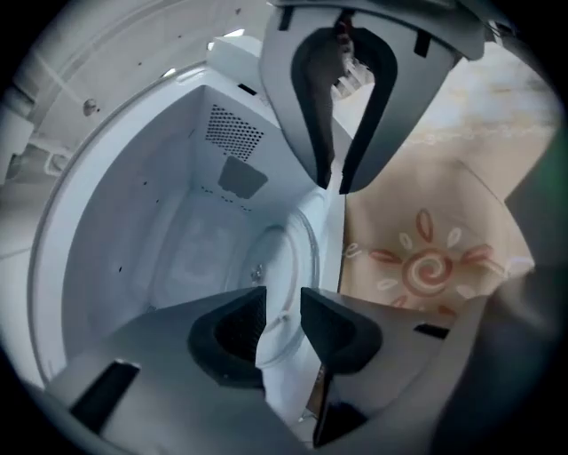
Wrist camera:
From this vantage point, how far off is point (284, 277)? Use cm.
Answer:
16
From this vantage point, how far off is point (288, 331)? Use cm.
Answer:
11
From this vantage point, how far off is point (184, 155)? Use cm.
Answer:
15
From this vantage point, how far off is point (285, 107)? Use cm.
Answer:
6
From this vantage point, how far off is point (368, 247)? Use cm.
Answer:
13
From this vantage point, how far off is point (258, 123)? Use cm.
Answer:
12
